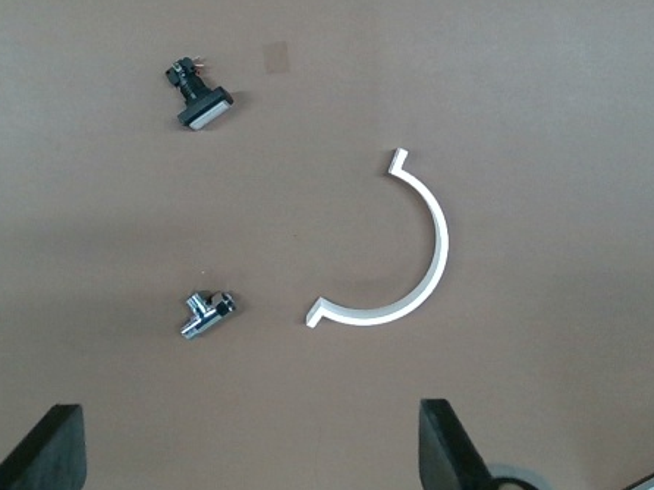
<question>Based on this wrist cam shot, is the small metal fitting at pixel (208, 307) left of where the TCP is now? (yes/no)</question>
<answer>yes</answer>
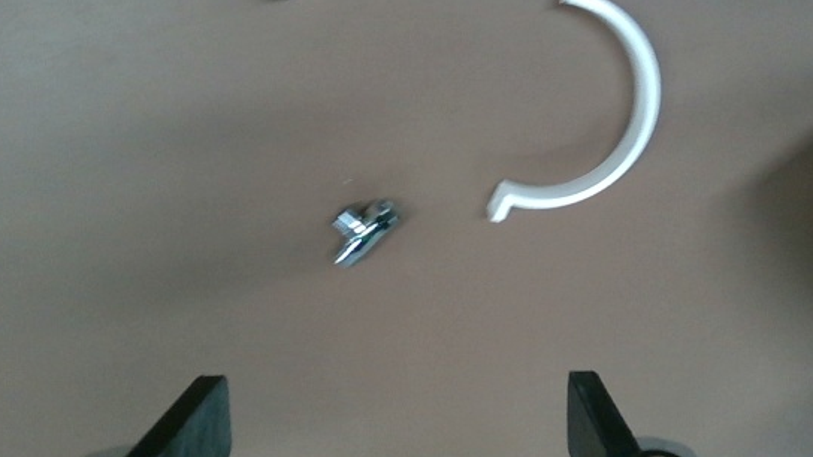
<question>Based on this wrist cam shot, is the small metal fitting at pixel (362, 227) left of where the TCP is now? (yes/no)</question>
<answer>yes</answer>
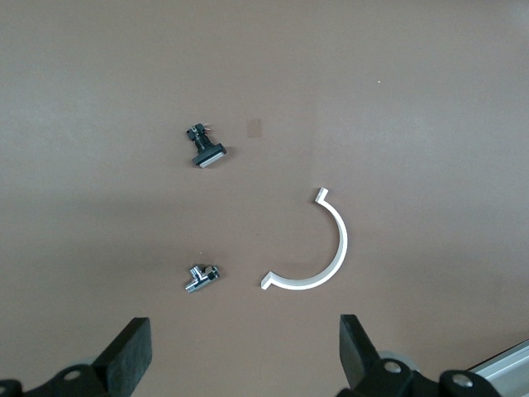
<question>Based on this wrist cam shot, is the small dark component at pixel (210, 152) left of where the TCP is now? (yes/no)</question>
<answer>yes</answer>
